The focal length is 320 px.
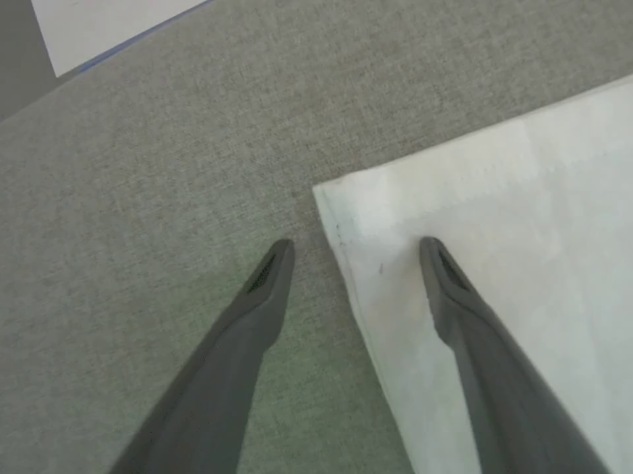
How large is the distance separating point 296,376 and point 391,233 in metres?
0.063

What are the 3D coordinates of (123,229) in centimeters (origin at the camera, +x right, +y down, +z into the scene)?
(-7.4, -0.3, 12.9)

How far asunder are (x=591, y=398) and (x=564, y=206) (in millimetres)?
62

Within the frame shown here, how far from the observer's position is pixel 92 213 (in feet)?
0.430

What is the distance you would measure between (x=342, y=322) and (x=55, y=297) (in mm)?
114

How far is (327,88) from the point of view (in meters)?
0.112

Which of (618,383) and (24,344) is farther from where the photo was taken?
(24,344)

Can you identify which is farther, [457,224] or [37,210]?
[37,210]

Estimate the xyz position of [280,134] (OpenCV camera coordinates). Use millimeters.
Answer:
(-13, -37, 117)

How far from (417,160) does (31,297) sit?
0.525ft

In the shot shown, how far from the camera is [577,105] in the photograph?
9.6 centimetres

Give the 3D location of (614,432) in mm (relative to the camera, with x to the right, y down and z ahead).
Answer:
(96, 64, 94)

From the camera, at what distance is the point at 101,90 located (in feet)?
0.418

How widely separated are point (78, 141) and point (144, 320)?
74mm

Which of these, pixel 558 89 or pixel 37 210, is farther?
pixel 37 210

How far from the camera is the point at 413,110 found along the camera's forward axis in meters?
0.108

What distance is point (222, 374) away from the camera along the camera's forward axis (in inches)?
2.67

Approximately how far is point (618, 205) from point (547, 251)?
27mm

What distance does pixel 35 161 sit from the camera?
135mm

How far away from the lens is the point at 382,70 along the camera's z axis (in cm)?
10.8

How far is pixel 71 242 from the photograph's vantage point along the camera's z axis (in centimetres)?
13.3
